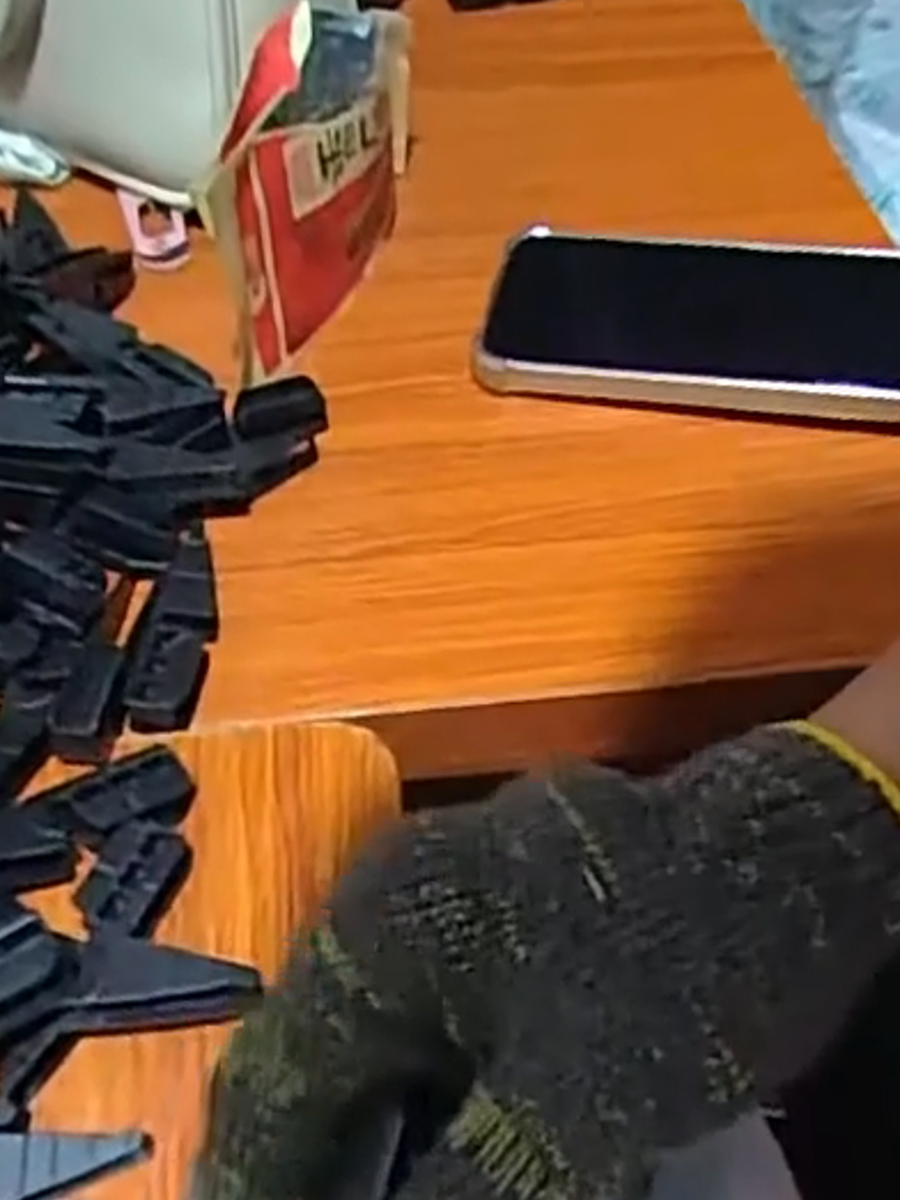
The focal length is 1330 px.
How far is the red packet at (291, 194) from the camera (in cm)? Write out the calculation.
Edge pixels: (381, 11), (242, 385)
Physical span ≈ 13.6 cm
Apparent span = sqrt((381 - 242)^2 + (385 - 11)^2) = 399 px
Depth = focal length * physical span / apparent span = 1330 * 13.6 / 399 = 45.3 cm
